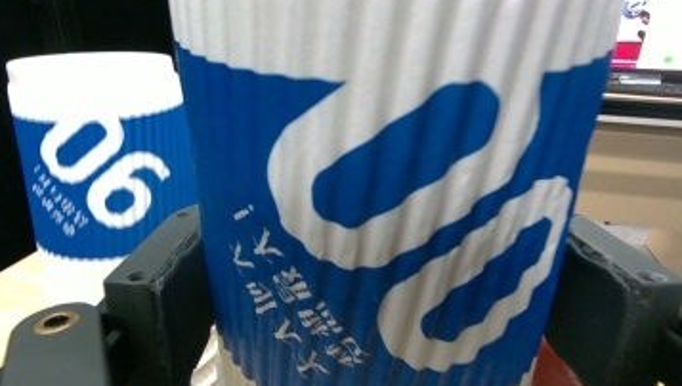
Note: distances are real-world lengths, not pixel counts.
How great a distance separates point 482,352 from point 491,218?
0.023 metres

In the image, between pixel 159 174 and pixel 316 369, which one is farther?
pixel 159 174

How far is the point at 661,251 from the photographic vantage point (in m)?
1.786

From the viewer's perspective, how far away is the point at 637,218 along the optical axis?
142.1 cm

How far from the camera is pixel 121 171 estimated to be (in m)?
0.151

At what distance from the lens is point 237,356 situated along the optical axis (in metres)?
0.070

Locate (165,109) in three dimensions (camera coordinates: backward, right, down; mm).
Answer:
(-159, -67, -32)

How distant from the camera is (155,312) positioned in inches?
2.50

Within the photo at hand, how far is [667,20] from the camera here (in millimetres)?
1450

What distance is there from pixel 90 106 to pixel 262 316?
12.1 cm

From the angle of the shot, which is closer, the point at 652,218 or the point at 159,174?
the point at 159,174

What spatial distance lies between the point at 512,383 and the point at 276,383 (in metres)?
0.039

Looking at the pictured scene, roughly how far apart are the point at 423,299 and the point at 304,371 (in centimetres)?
2.2

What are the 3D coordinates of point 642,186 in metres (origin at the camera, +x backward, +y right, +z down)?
(-1.380, 1.002, -0.022)

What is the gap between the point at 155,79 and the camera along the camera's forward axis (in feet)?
0.512

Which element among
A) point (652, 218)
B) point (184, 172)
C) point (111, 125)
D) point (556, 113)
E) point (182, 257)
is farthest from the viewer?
point (652, 218)

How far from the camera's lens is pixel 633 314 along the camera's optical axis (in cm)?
6.3

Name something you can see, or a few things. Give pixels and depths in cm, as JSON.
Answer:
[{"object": "held cup", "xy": [383, 167], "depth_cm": 4.9}]
